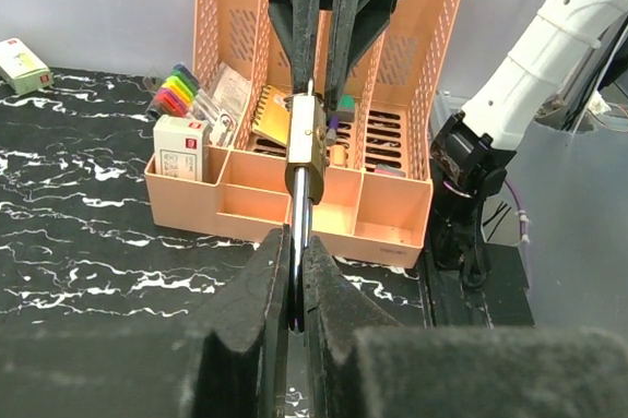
the small white box @ x=180, y=134 how wide
1. 59 millimetres 2. 35 millimetres
-> 1
Between the small white box @ x=180, y=134 and the orange slotted organiser tray @ x=370, y=213, how far is it?
1. 454 millimetres 2. 251 millimetres
-> 2
Estimate the distance between the camera and the orange slotted organiser tray.
1. 414 millimetres 2. 598 millimetres
-> 2
